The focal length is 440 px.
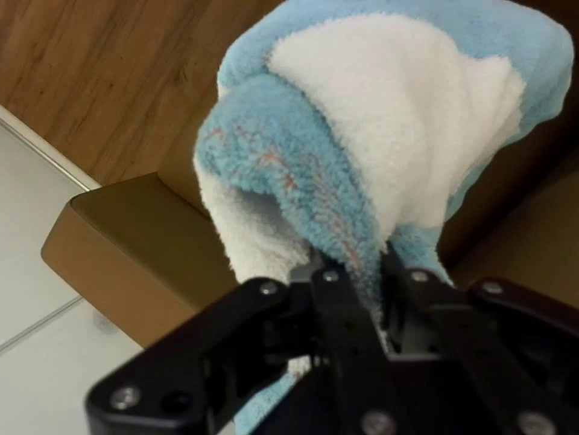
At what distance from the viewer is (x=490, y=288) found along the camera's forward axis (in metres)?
0.123

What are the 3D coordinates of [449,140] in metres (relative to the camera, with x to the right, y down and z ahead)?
(0.059, -0.029, 0.166)

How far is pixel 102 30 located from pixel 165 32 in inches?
7.29

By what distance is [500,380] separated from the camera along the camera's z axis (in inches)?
3.16

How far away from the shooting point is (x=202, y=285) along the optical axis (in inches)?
24.12

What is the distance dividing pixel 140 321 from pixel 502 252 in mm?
497

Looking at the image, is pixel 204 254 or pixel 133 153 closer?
pixel 204 254

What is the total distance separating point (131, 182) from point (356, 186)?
0.669 m

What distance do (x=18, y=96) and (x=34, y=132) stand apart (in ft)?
0.365

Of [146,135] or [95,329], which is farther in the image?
[146,135]

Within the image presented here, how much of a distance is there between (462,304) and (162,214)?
646 millimetres

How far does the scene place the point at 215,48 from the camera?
1.139 metres

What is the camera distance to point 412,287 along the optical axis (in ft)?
0.412

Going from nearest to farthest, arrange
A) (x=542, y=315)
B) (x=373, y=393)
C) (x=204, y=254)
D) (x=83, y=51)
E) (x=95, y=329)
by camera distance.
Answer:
(x=373, y=393) < (x=542, y=315) < (x=204, y=254) < (x=95, y=329) < (x=83, y=51)

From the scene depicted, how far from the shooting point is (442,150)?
16.5 centimetres

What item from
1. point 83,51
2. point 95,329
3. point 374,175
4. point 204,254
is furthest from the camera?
point 83,51

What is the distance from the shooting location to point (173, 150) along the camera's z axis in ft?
2.631

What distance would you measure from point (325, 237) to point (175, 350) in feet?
0.205

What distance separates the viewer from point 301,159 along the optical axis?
0.464 ft

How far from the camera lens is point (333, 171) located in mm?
144

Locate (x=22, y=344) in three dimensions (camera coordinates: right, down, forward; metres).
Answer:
(-0.529, 0.251, 0.857)

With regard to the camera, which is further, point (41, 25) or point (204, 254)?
point (41, 25)

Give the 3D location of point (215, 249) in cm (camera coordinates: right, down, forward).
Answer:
(-12.0, 5.2, 71.2)
